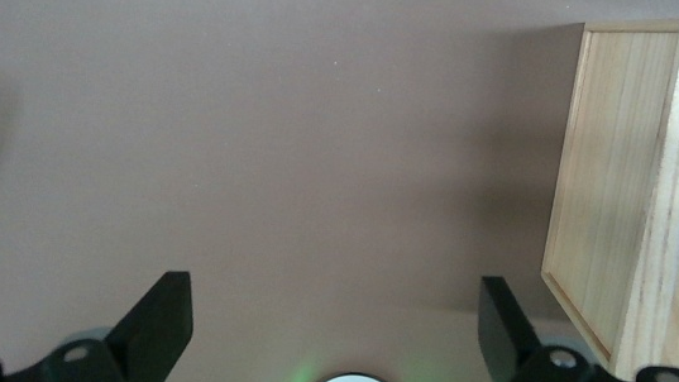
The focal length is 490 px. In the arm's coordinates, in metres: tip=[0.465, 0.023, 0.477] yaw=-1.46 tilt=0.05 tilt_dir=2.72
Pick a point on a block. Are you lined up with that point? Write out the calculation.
Block: pixel (656, 258)
Going straight down, the gripper lands at: (368, 118)
Offset right in the image ≈ 0.268 m
Offset up in the image ≈ -0.105 m
Image right, in the arm's axes = (cos(yaw), sin(yaw)) = (cos(-1.46), sin(-1.46)) = (0.111, -0.994)
Image up, in the arm's axes = (-sin(yaw), cos(yaw)) = (0.994, 0.111)
Move = offset right · image right + offset up · image up = 0.268 · (0.111, -0.994) + (-0.105) · (0.994, 0.111) = (-0.075, -0.278) m
Goal = tip + move = (0.465, 0.023) + (-0.075, -0.278) = (0.390, -0.255) m
Distance to move = √((-0.075)² + (-0.278)²) = 0.288 m
Lined up (within 0.02 m)? 0.288 ≥ 0.02, so no
